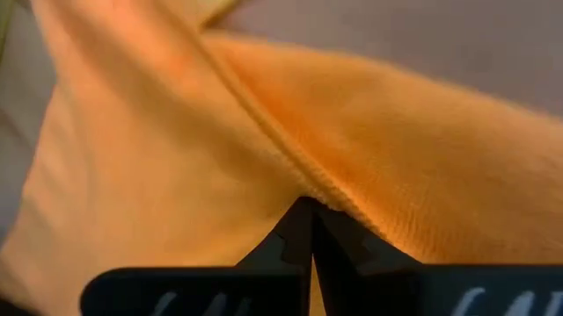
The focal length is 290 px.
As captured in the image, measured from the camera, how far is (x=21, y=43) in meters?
0.23

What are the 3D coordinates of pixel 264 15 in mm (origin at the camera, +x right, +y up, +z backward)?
(-10, 62, -123)

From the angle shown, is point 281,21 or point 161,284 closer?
point 161,284

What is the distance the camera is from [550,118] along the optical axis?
7.9 cm

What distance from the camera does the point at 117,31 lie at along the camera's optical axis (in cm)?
16.7

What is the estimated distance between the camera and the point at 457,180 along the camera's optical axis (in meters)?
0.09

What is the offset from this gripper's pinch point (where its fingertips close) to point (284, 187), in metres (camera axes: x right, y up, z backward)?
(-0.011, 0.007, -0.008)

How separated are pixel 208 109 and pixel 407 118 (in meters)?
0.09

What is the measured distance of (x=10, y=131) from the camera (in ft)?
0.80

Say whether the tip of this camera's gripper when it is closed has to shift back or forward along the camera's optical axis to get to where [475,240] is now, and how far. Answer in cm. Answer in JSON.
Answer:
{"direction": "back", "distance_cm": 2.0}

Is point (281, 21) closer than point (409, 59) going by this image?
No

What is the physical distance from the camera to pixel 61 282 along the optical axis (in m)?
0.20

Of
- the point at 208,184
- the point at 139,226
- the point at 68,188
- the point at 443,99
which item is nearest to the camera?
the point at 443,99

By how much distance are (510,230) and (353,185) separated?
0.05 m

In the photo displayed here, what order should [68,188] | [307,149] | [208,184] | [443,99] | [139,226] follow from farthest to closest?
[68,188] → [139,226] → [208,184] → [307,149] → [443,99]

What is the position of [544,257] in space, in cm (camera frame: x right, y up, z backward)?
(7.4, -2.9, -8.1)

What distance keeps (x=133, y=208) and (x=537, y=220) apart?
0.19m

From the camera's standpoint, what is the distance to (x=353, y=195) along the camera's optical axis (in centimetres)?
10.4

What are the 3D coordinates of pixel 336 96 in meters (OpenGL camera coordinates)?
(0.019, 0.024, -0.109)

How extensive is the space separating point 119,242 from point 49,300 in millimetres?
91

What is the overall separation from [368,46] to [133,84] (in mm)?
135

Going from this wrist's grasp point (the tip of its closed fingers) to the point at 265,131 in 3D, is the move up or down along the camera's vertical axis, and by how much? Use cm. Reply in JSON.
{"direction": "up", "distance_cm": 3.0}

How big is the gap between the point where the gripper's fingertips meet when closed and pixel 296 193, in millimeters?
9

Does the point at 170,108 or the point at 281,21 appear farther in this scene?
the point at 170,108

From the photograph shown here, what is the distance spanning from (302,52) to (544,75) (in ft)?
0.26

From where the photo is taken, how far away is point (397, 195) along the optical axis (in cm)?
9.9

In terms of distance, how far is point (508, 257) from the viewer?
8.5 cm
